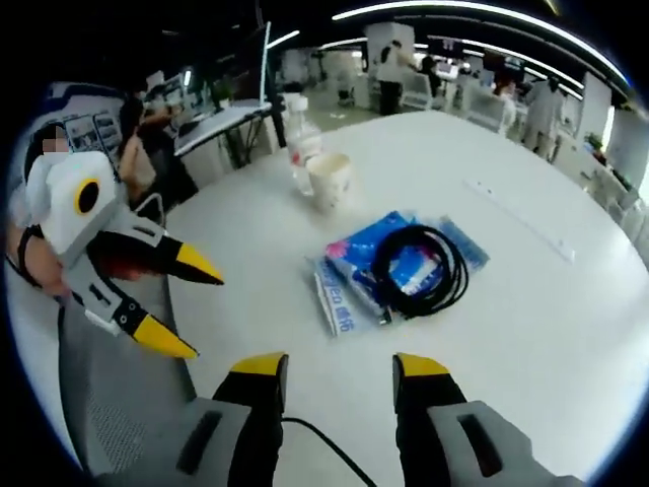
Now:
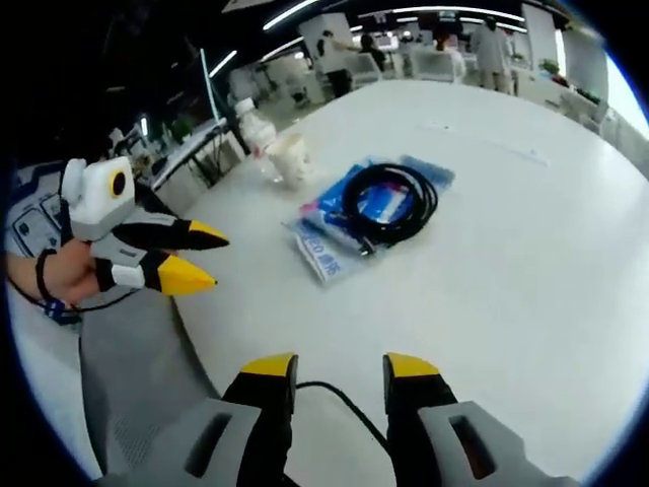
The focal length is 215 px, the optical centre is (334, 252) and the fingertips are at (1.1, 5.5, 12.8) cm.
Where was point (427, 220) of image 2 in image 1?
[452, 302]
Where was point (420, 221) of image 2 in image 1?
[444, 300]
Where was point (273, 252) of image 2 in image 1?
[287, 280]
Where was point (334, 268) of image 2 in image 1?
[348, 325]
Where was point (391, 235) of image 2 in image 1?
[414, 310]
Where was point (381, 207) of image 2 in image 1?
[410, 272]
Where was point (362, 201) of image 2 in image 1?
[393, 260]
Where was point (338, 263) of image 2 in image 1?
[353, 320]
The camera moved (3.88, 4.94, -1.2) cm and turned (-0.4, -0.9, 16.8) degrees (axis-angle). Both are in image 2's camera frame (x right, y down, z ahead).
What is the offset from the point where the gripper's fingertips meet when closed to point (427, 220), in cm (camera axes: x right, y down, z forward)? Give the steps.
Match in image 1: (452, 302)
Lens distortion: too large to triangulate
Estimated depth ≈ 21.3 cm
Right of the camera ≈ 9.9 cm
Down from the camera ≈ -3.4 cm
From the fingertips = (right, down, depth) - fingertips = (9.9, -3.4, 21.3) - (1.1, 5.5, 12.8) = (8.8, -8.9, 8.5) cm
Would the fingertips close on that exact spot? no
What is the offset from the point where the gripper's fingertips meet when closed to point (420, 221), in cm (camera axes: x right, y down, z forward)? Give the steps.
Match in image 1: (444, 300)
Lens distortion: too large to triangulate
Estimated depth ≈ 21.5 cm
Right of the camera ≈ 9.1 cm
Down from the camera ≈ -3.3 cm
From the fingertips = (right, down, depth) - fingertips = (9.1, -3.3, 21.5) - (1.1, 5.5, 12.8) = (8.0, -8.8, 8.7) cm
Would the fingertips close on that exact spot? no
